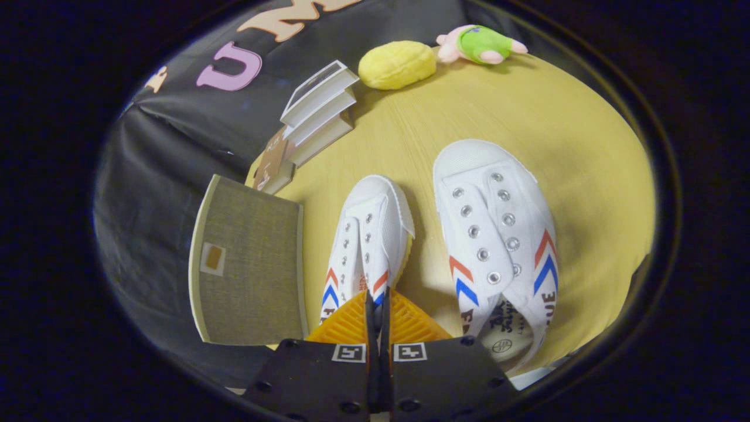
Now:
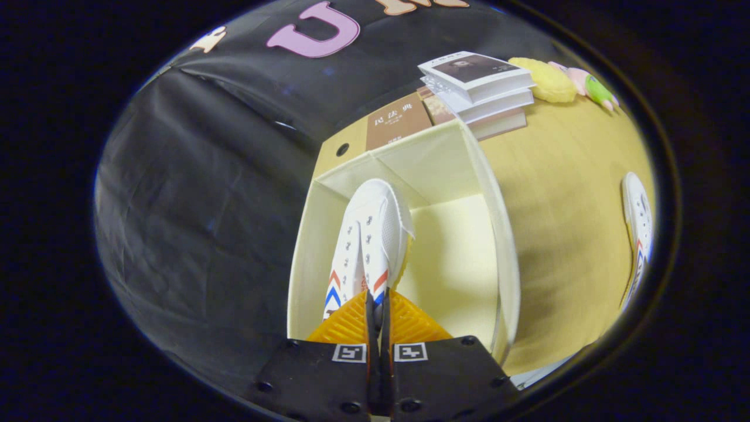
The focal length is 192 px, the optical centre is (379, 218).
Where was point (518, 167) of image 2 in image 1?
[328, 176]
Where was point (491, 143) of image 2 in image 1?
[318, 157]
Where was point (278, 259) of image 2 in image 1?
hidden
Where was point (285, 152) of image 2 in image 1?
[223, 176]
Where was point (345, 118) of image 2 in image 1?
[266, 140]
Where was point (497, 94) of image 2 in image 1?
[311, 111]
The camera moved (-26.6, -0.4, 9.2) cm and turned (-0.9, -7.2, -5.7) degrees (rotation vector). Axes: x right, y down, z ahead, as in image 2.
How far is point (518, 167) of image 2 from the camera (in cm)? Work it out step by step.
Same point in image 1: (328, 176)
Lens distortion: too large to triangulate
Estimated depth ≈ 24.3 cm
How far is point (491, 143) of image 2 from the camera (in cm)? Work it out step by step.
Same point in image 1: (318, 157)
Lens distortion: too large to triangulate
Estimated depth ≈ 28.2 cm
